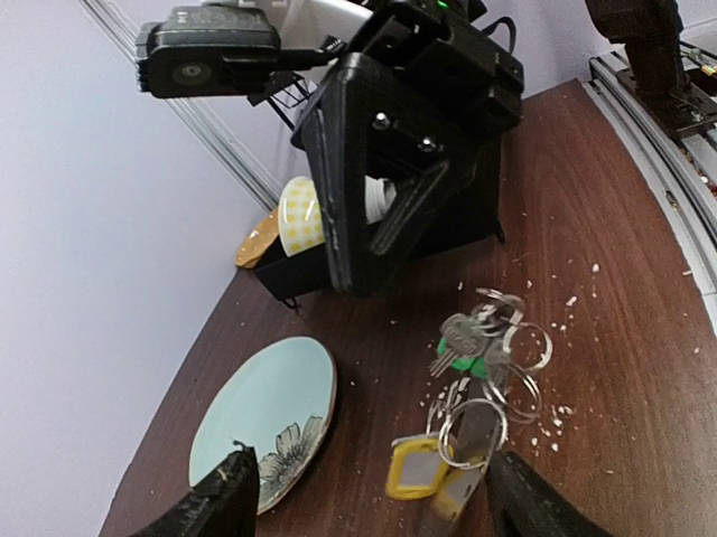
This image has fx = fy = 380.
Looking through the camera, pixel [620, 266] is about 22.5 centimetres away.
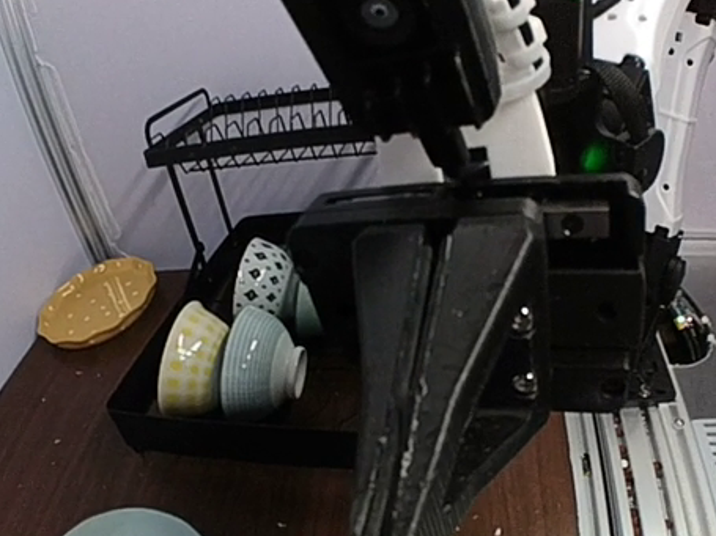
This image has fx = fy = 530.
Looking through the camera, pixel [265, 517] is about 41.2 centimetres away.
